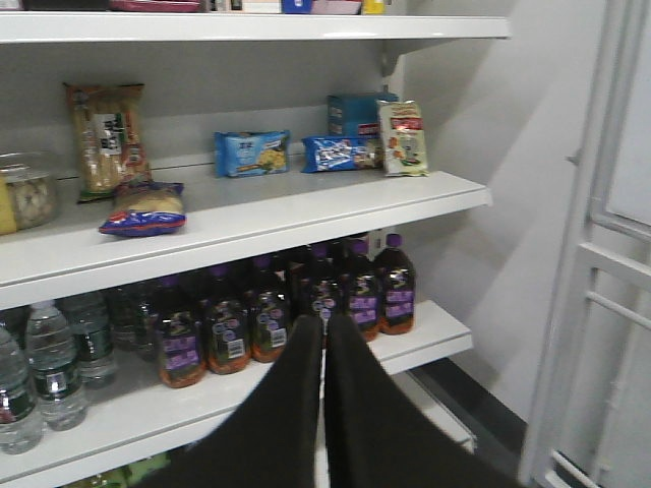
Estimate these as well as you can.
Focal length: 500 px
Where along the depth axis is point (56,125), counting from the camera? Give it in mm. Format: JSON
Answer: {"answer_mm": 886}
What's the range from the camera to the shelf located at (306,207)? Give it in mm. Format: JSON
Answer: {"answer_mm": 836}
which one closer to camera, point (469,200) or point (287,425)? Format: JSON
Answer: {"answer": "point (287,425)"}
